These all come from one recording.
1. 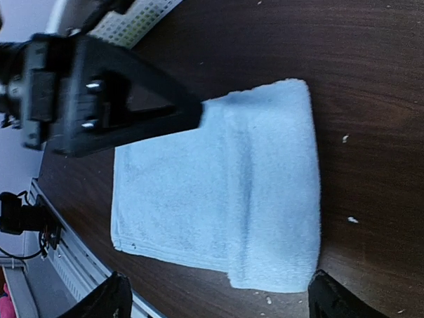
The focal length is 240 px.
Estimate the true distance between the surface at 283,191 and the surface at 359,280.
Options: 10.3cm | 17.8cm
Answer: 10.3cm
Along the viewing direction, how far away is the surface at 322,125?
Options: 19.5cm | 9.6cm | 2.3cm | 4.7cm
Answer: 19.5cm
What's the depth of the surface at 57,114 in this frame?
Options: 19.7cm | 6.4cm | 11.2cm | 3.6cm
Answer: 11.2cm
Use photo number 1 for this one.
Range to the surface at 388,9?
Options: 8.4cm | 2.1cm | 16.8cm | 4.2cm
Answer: 16.8cm
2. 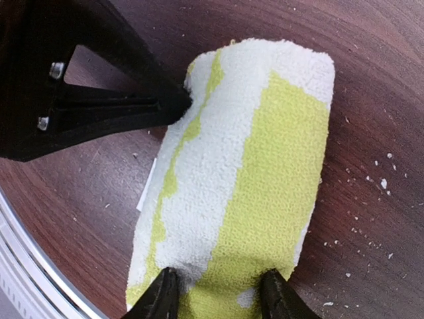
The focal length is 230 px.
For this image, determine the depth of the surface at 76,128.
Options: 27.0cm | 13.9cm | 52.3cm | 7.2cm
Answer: 7.2cm
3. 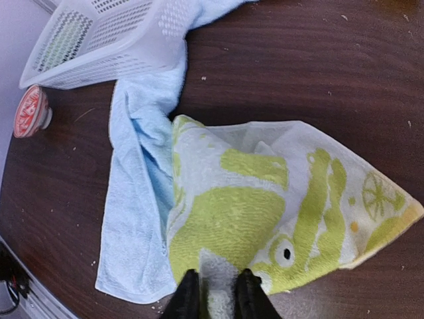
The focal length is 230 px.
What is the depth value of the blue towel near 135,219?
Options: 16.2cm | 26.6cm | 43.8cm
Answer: 26.6cm
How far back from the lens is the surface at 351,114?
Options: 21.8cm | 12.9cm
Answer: 21.8cm
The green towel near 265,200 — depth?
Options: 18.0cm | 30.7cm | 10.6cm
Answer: 10.6cm
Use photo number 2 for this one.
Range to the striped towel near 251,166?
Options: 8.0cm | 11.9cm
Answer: 8.0cm
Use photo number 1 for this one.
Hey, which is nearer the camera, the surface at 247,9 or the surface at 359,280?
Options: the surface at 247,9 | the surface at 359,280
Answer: the surface at 359,280
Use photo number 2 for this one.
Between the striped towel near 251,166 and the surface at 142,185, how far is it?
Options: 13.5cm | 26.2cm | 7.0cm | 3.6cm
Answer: 7.0cm
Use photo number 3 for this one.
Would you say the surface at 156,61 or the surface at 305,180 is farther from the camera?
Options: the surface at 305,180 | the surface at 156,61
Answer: the surface at 156,61
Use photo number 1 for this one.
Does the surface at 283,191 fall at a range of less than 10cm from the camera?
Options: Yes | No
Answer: No
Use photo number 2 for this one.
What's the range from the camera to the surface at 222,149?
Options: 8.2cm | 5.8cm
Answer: 8.2cm
